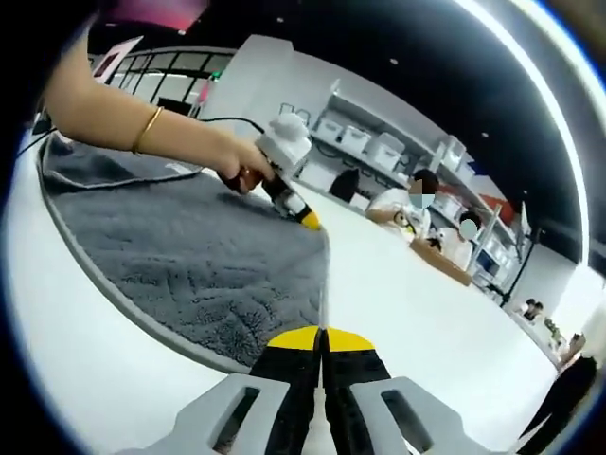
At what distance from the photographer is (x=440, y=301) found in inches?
13.72

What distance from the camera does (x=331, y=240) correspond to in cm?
38.0

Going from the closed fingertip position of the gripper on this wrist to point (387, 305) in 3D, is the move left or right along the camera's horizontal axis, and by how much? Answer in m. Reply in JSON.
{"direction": "right", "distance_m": 0.081}

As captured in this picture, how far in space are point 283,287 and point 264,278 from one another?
0.053 ft

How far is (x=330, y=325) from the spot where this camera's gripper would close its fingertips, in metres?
0.027

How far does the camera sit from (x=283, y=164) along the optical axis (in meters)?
0.275

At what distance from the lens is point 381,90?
234.8cm

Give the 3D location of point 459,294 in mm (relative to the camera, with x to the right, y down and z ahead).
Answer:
(488, 197, 525)

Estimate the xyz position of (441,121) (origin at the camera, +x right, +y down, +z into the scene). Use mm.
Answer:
(2042, -1824, 2355)

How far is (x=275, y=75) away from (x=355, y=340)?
10.799 feet

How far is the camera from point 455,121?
2121 mm

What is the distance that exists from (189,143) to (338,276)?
241 millimetres

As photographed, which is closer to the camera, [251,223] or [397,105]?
[251,223]

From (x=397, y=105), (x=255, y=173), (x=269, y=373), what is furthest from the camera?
(x=397, y=105)

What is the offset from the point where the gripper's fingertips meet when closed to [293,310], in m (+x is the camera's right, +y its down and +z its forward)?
(-0.026, -0.005, 0.002)

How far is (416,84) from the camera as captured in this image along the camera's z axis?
190.4 centimetres

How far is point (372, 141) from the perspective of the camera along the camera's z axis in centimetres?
211.3

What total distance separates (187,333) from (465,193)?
345.2cm

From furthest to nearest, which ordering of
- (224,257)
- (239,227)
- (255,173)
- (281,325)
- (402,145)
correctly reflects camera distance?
(402,145)
(255,173)
(239,227)
(224,257)
(281,325)

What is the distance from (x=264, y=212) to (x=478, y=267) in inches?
161.09

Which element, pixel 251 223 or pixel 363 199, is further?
pixel 363 199

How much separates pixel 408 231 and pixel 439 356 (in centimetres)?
126.9

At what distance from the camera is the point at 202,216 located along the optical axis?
192 mm

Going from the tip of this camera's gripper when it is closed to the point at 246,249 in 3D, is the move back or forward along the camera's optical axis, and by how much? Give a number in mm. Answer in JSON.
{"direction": "forward", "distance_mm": 47}

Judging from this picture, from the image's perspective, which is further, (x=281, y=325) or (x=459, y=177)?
(x=459, y=177)

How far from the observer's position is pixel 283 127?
0.253 meters

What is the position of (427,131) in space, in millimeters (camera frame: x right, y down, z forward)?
(1808, -1666, 2520)
